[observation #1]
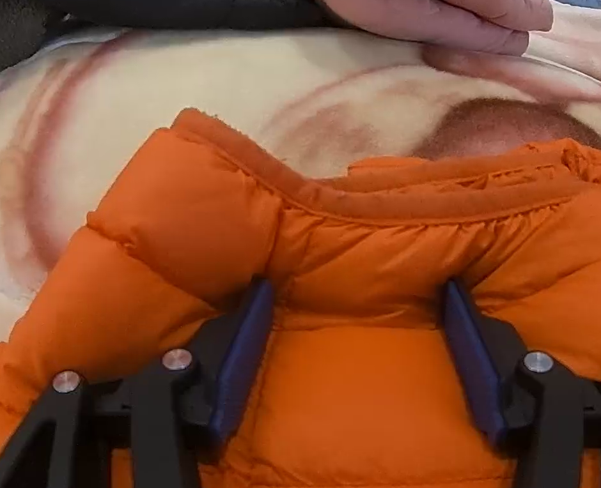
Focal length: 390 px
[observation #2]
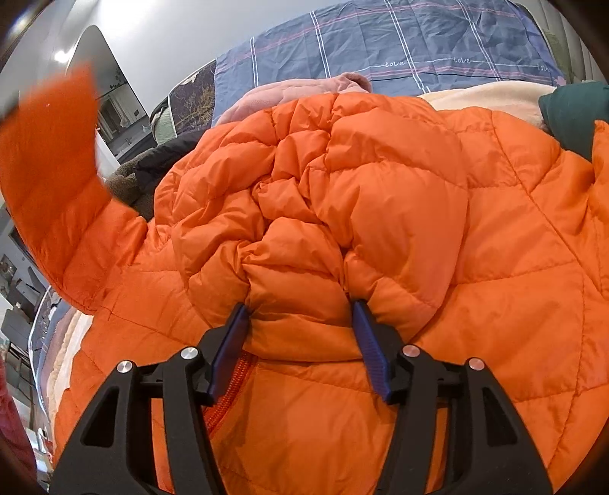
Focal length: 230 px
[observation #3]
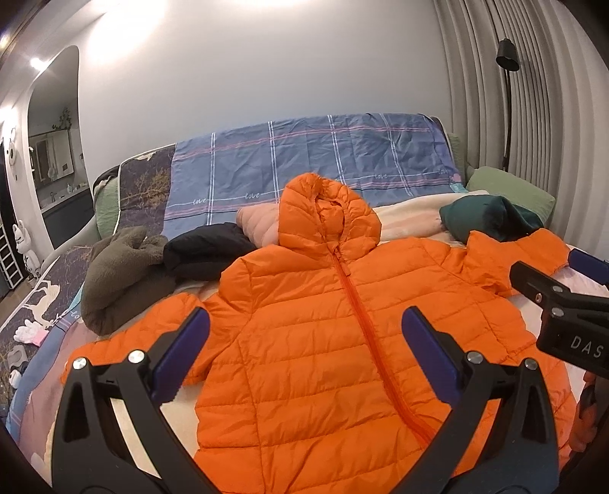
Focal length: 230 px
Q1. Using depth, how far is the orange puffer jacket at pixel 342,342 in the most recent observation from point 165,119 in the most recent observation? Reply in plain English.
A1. distance from the orange puffer jacket at pixel 342,342 in the most recent observation to point 165,119 in the most recent observation is roughly 149.8 cm

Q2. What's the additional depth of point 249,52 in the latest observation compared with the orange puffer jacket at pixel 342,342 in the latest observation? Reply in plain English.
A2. Along the optical axis, point 249,52 in the latest observation lies beyond the orange puffer jacket at pixel 342,342 in the latest observation by 74.7 cm.

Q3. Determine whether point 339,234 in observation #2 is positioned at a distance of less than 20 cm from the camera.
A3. Yes.

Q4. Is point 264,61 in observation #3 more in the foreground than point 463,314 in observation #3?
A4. No.

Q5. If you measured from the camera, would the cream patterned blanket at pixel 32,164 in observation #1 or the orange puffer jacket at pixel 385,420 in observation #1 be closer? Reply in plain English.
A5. Of the orange puffer jacket at pixel 385,420 in observation #1 and the cream patterned blanket at pixel 32,164 in observation #1, the one nearer the lens is the orange puffer jacket.

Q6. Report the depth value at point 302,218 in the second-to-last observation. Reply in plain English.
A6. Point 302,218 in the second-to-last observation appears at a camera distance of 11.9 cm.

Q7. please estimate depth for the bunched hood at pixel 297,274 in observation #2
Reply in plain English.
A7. The range from the camera to the bunched hood at pixel 297,274 in observation #2 is 10.8 cm.

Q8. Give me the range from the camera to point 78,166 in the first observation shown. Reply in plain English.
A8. Looking through the camera, point 78,166 in the first observation shown is about 16.0 cm away.

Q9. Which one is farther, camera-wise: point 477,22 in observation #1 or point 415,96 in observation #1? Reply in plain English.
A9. Of the pair point 477,22 in observation #1 and point 415,96 in observation #1, the one farther out is point 477,22 in observation #1.

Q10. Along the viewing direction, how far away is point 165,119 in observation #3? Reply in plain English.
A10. The picture puts point 165,119 in observation #3 at a depth of 110.1 cm.

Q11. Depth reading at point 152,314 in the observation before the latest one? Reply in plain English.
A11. The estimated depth of point 152,314 in the observation before the latest one from the camera is 14.8 cm.

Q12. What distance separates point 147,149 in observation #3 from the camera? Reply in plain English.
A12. From where the picture was taken, point 147,149 in observation #3 is about 114.2 cm away.

